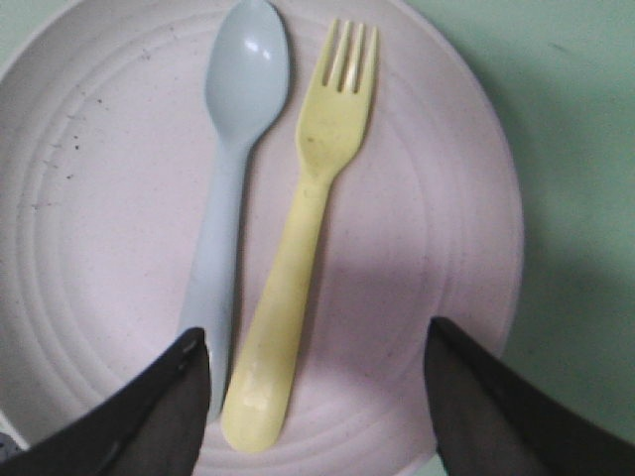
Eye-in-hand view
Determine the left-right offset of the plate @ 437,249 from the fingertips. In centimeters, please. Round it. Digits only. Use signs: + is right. 4
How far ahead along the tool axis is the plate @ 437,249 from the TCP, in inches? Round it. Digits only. 3
